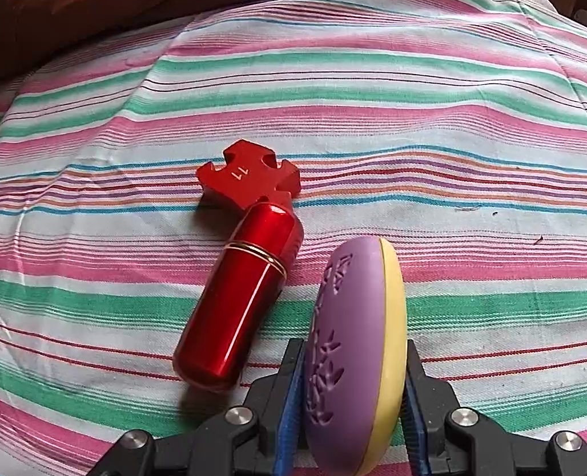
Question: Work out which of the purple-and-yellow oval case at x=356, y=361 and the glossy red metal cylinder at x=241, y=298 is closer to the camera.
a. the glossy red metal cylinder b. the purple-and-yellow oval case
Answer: b

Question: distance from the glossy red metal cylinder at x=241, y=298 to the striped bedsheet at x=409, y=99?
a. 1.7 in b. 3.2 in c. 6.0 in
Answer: c

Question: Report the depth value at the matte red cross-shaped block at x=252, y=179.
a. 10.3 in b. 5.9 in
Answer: b

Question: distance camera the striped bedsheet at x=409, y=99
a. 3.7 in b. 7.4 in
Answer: b

